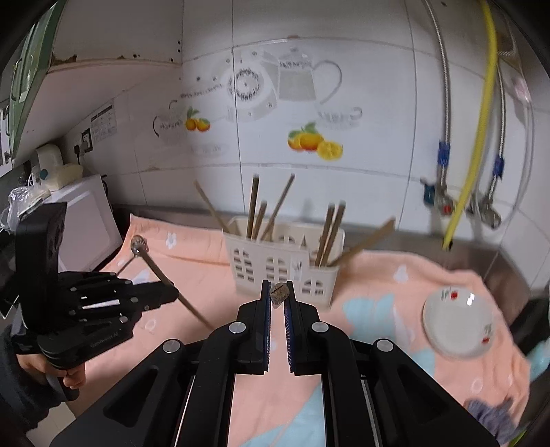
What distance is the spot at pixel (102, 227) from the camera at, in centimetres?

47.6 cm

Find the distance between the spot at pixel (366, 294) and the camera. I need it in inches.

15.3 in

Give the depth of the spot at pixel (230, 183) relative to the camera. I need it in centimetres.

43.9 cm

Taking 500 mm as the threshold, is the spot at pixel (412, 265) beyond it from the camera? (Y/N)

N

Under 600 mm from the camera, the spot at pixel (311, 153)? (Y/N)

Y

